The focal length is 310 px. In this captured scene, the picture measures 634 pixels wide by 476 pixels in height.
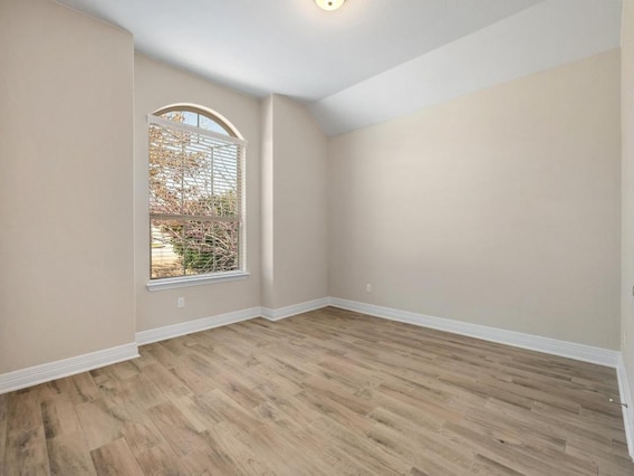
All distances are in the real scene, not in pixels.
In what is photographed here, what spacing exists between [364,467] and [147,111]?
3.67 metres

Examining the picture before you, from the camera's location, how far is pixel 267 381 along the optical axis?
246cm

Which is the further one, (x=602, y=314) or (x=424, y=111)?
(x=424, y=111)

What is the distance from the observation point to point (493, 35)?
109 inches

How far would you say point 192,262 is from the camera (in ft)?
12.3

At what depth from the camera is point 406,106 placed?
3.86m

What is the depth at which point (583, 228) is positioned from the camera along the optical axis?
274 cm

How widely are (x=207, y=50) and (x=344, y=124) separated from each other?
2.03 meters

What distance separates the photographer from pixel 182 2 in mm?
2513

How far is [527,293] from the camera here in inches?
120

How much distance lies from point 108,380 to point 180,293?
3.91ft

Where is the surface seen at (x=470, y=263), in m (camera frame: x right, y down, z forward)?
(1.72, 0.28, 3.44)

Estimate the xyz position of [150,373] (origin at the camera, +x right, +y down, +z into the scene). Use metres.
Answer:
(-1.37, 1.12, 2.61)

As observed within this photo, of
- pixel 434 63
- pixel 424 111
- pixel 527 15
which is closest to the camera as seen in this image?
pixel 527 15

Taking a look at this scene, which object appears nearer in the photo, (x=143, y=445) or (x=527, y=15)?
(x=143, y=445)

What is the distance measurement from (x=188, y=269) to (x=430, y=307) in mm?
2943

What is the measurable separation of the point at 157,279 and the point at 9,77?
2.05 meters

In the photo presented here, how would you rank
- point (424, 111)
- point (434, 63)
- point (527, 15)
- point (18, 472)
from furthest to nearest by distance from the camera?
point (424, 111)
point (434, 63)
point (527, 15)
point (18, 472)

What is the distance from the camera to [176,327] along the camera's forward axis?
3525 mm

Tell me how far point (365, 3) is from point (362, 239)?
109 inches

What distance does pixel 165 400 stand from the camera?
7.19ft

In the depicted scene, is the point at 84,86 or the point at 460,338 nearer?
the point at 84,86

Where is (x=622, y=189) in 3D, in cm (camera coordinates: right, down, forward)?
(240, -38, 240)
